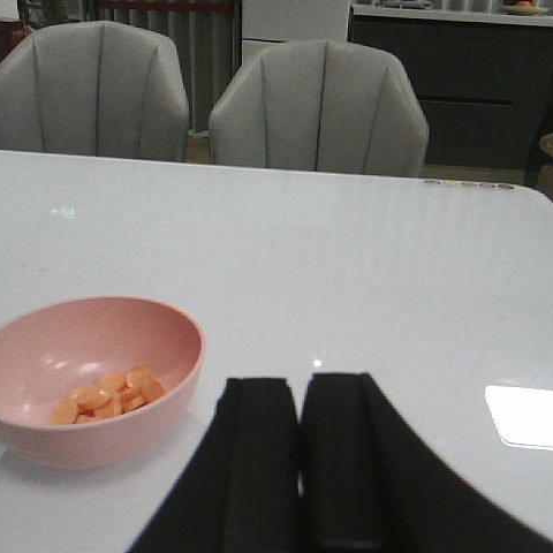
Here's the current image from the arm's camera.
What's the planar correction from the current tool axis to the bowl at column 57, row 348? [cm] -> left: 15.3 cm; down: 11.1 cm
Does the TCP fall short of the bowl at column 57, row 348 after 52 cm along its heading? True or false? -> false
